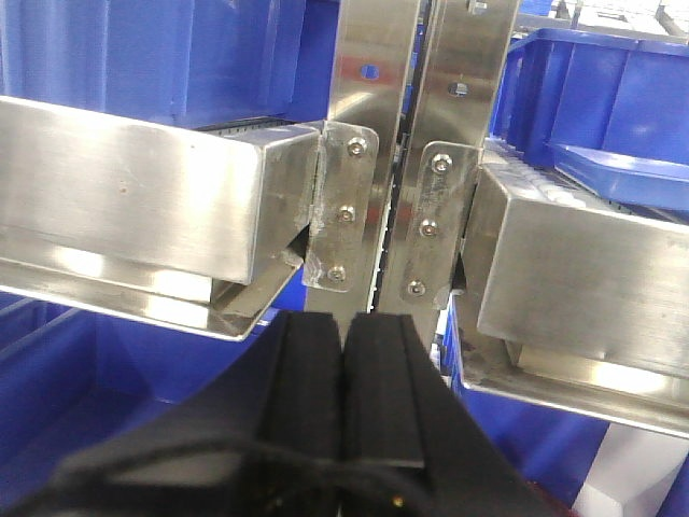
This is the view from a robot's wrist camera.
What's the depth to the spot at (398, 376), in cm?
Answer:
Depth: 8.9 centimeters.
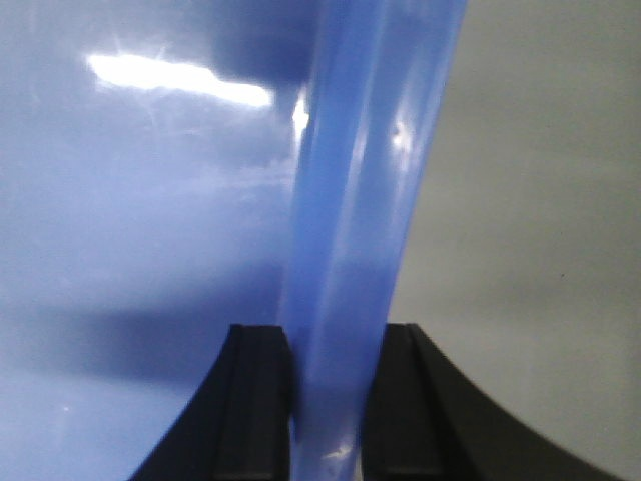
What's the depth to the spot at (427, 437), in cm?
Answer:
Depth: 7.7 centimeters.
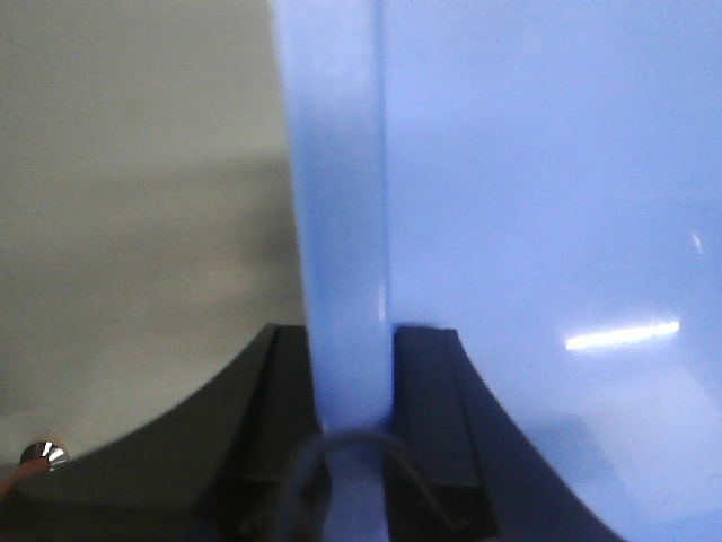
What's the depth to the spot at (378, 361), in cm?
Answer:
Depth: 8.3 centimeters.
